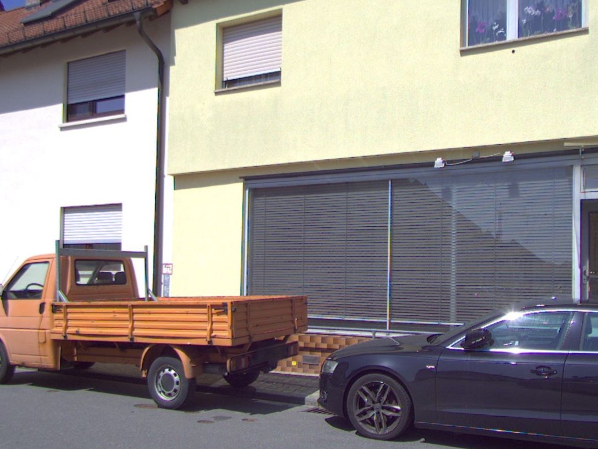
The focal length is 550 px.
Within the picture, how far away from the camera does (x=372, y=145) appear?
8.51m

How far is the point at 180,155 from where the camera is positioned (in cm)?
1005

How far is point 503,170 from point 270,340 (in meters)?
4.07

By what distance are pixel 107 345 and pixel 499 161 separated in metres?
6.00

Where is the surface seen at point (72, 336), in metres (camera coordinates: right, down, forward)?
(-2.98, 1.41, 7.08)

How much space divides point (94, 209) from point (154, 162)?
6.18 ft

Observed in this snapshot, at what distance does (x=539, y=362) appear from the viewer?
473 cm

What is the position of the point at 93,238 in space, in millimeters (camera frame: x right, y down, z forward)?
(-4213, 268, 11204)

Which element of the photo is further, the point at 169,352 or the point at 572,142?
the point at 572,142

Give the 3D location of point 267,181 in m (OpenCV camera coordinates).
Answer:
(-0.54, -0.70, 9.47)

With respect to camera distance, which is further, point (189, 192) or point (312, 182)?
point (189, 192)

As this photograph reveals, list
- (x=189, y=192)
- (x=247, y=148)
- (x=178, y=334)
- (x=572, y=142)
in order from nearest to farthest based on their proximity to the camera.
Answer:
(x=178, y=334)
(x=572, y=142)
(x=247, y=148)
(x=189, y=192)

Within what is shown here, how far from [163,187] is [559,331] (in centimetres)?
759

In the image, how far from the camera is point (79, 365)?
926 cm

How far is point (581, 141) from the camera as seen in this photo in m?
7.15

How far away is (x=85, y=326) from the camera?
6.99 m

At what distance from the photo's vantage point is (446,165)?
8209mm

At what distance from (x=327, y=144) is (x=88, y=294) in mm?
4300

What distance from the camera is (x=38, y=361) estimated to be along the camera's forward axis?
7.48m

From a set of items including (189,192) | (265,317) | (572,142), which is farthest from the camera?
(189,192)

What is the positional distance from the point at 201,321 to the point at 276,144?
393cm

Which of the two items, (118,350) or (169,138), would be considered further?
(169,138)

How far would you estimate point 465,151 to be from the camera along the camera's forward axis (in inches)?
317
